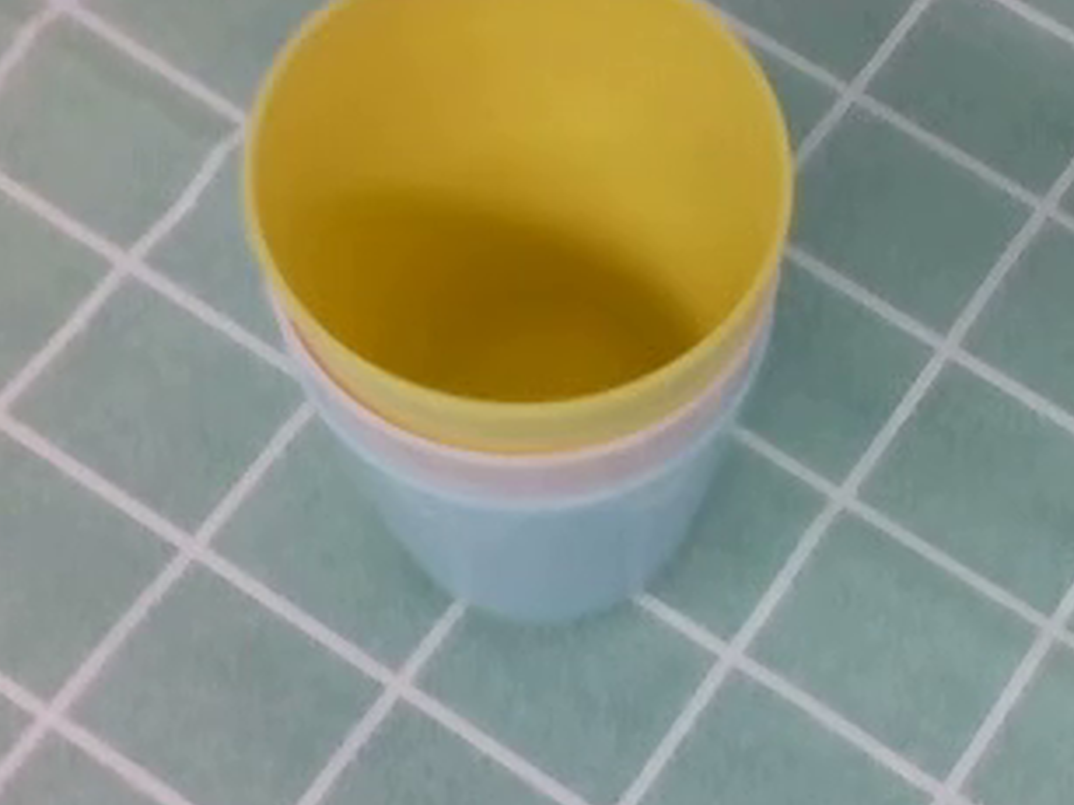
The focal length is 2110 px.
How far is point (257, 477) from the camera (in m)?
0.40
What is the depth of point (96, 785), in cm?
38.1
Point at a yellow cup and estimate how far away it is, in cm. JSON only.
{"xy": [523, 159], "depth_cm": 35.5}
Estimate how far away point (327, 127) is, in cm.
32.1
